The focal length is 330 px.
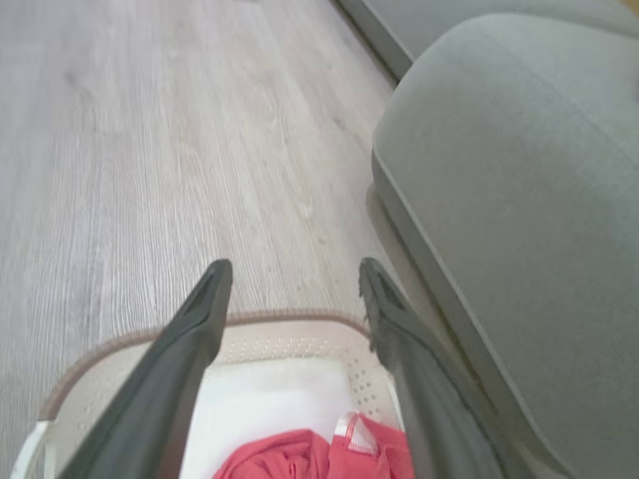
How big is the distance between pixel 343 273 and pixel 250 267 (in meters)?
0.150

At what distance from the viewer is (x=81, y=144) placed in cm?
52.4

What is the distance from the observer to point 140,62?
0.682 metres

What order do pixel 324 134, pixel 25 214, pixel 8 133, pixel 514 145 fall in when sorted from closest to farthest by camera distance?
pixel 514 145 < pixel 25 214 < pixel 8 133 < pixel 324 134

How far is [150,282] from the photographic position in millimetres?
438

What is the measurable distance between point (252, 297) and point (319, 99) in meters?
0.547

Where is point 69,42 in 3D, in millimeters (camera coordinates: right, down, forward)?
(-548, -434, 654)

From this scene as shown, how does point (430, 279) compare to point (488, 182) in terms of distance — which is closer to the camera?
point (488, 182)

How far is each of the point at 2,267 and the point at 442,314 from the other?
2.074 ft

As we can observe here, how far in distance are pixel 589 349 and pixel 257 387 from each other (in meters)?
0.326

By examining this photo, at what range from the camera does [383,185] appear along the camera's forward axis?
1.784ft

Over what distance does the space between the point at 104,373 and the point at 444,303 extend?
1.339 feet

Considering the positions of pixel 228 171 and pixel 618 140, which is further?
pixel 228 171

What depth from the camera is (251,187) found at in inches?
22.81

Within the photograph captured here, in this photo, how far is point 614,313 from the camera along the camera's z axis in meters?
0.284

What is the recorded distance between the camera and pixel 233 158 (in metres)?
0.605

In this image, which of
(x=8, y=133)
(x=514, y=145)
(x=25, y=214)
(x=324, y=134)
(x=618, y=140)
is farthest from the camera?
(x=324, y=134)

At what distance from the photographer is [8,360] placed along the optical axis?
344 mm

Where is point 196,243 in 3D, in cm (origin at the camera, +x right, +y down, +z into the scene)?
(-18.9, 0.5, 49.0)

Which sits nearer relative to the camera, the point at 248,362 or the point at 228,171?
the point at 248,362

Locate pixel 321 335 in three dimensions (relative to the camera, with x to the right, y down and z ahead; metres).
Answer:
(0.002, 0.101, 0.347)

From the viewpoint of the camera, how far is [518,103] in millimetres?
343

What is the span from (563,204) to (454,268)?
0.146 m
